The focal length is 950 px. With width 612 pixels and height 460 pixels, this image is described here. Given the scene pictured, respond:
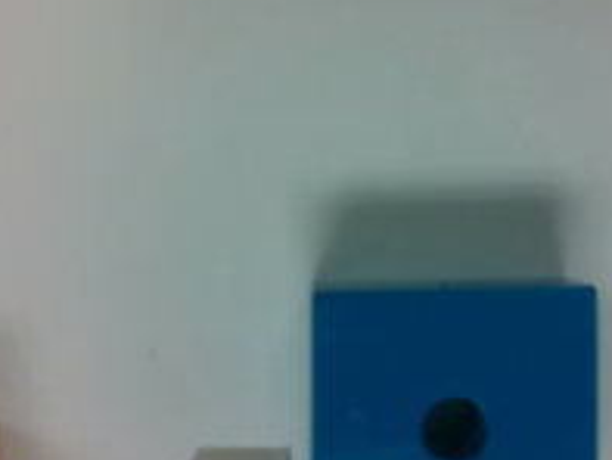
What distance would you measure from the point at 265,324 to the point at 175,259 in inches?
1.18

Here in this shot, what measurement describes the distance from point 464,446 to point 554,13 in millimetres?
118

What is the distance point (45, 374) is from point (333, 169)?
0.10m

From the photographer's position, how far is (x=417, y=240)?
25.9 centimetres

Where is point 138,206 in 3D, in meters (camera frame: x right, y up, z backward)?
(-0.045, 0.006, -0.258)

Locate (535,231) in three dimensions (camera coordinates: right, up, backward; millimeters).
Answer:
(63, 0, -260)

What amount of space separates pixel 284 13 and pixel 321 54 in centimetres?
1.5

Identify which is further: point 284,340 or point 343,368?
point 284,340

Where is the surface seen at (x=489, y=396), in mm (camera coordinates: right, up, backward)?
(44, -40, -230)

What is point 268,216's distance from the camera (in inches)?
10.17

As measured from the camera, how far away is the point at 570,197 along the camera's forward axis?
10.21 inches

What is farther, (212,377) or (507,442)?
(212,377)

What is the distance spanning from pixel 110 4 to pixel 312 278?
0.09m

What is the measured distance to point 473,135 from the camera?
10.18 inches

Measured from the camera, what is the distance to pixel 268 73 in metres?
0.26

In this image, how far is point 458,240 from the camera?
25.9 cm

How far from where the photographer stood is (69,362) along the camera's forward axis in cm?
25.9

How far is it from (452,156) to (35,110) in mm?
112

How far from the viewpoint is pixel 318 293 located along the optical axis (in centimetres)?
22.9

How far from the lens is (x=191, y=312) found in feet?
0.85

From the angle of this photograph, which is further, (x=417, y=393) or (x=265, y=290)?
(x=265, y=290)
